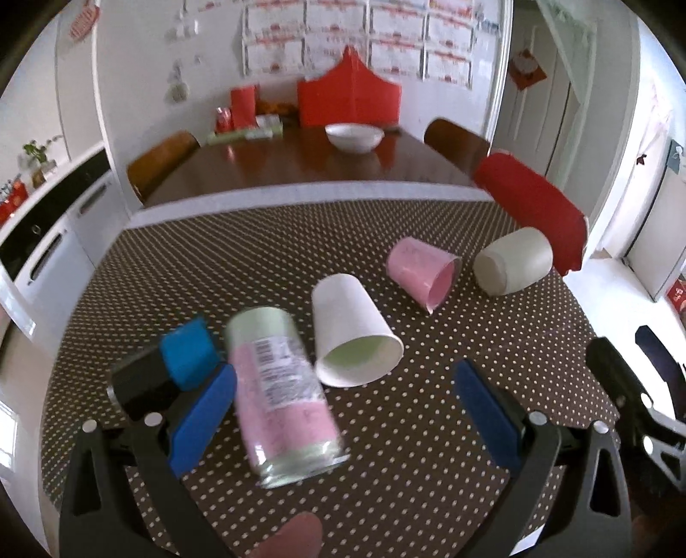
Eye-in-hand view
If the beige cup at column 512, row 264 were turned to face toward the white cup at column 352, row 331, which way would it face in the image, left or right?

left

Which way, right or left in the image, would the white cup at column 352, row 331 be shoved if the beige cup at column 512, row 264 were pushed straight into it?

left

